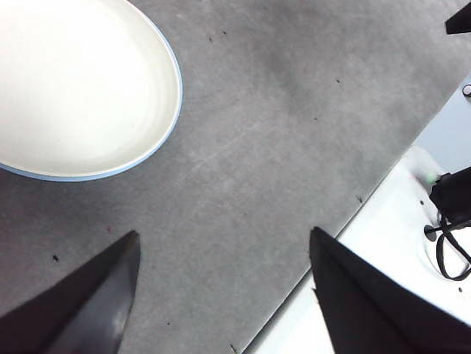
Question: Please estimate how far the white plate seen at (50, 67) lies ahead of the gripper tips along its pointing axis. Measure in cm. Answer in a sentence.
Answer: Moving straight along its axis, the tool tip reaches the level of the white plate seen at (50, 67) after 21.4 cm.

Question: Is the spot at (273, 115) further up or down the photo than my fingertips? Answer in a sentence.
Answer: In the photo, the spot at (273, 115) appears further up.

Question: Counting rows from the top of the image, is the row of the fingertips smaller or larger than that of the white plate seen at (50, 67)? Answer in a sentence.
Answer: The row number is larger for the fingertips.

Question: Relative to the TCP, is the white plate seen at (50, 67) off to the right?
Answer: No.

